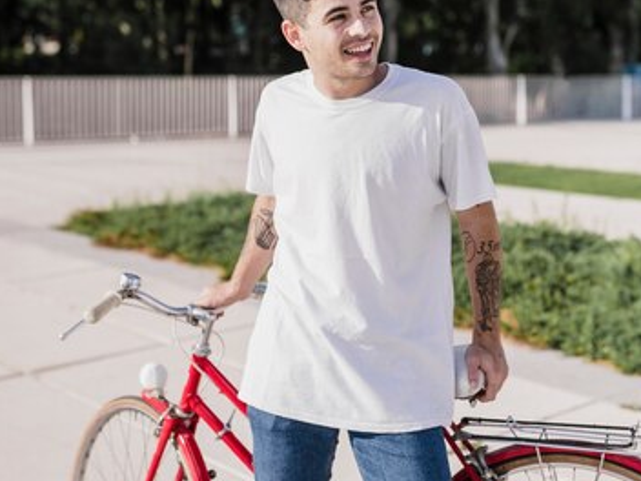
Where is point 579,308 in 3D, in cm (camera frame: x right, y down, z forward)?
(144, 38, 617)

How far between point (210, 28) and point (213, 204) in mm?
35365

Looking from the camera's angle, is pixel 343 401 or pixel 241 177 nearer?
pixel 343 401

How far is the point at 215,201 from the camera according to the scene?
10.2 metres

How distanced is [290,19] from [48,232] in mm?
8344

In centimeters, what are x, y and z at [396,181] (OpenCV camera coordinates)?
(15, -12, 228)

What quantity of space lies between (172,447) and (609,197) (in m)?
10.3

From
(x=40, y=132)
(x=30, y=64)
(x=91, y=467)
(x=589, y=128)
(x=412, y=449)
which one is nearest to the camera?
(x=412, y=449)

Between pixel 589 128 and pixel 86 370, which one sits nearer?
pixel 86 370

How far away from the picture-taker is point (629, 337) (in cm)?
576

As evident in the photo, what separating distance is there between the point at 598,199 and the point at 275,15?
2726cm

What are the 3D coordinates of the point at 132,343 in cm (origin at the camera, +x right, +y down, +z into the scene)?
(-105, 57, 632)

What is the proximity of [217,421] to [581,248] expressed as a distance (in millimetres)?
5002

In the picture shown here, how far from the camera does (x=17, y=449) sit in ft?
15.4

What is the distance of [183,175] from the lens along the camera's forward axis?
16083 millimetres

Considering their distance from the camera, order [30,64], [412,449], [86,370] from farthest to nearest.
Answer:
1. [30,64]
2. [86,370]
3. [412,449]

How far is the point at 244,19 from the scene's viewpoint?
136ft

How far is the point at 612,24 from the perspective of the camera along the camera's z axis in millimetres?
46647

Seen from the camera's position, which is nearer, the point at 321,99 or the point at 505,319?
the point at 321,99

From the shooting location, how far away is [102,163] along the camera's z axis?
59.4 feet

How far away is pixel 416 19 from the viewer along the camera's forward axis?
4219cm

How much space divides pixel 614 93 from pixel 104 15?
49.5 feet

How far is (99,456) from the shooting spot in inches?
125
